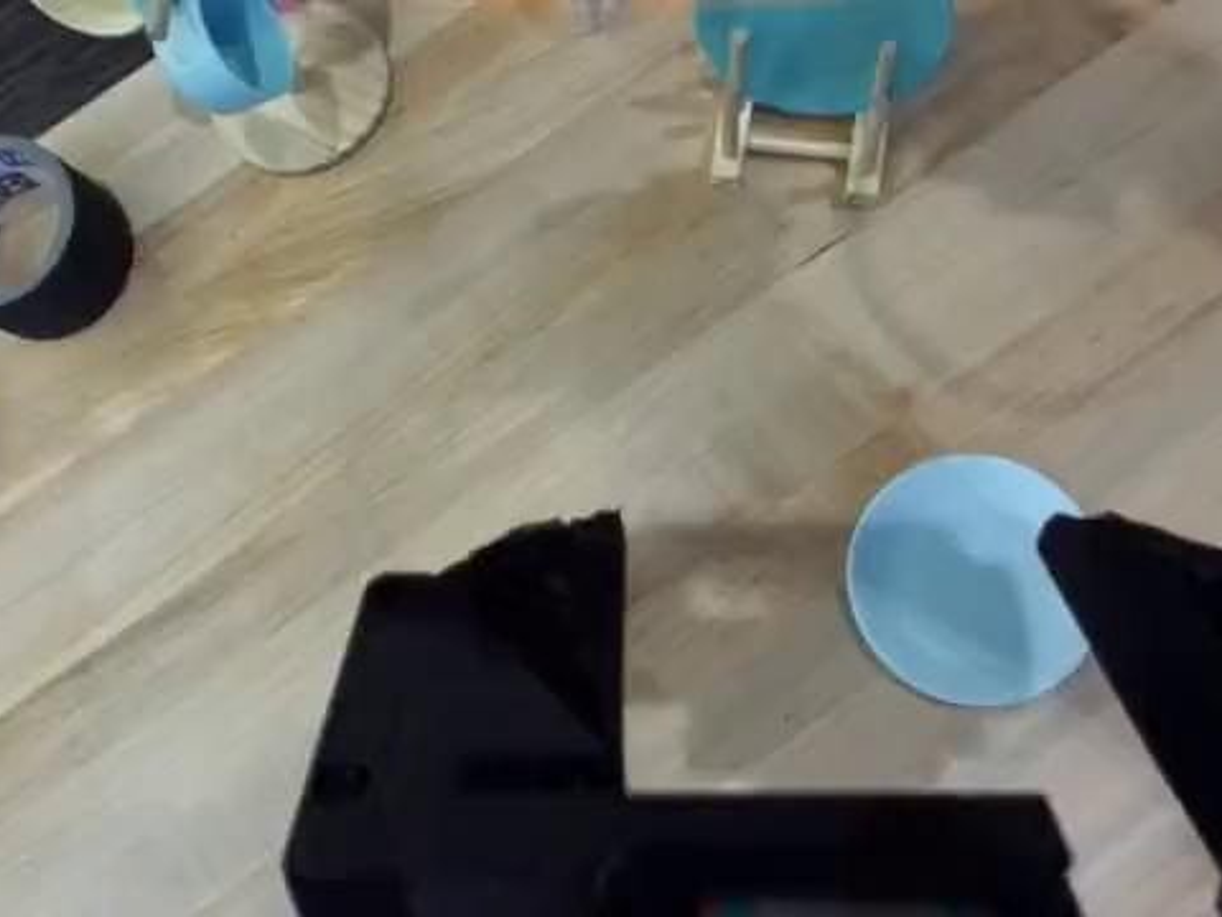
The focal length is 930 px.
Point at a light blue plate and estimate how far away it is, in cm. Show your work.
Pixel: (968, 625)
Endpoints: (967, 457), (967, 704)
Size in the image = 704 - 457 = 247 px
Physical size ≈ 11.2 cm
Depth = focal length · physical size / size in the image = 930 · 11.2 / 247 = 42.2 cm
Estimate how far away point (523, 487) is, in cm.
46.0
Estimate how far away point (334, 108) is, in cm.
49.9
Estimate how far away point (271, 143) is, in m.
0.50
